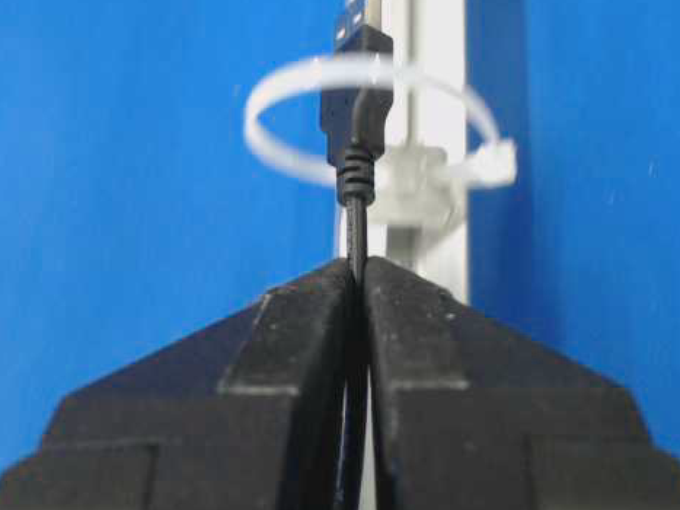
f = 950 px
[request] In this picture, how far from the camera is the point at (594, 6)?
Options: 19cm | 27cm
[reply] 27cm
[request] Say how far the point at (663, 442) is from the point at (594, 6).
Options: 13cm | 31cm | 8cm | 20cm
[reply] 13cm
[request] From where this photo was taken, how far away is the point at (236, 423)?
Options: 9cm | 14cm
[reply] 9cm
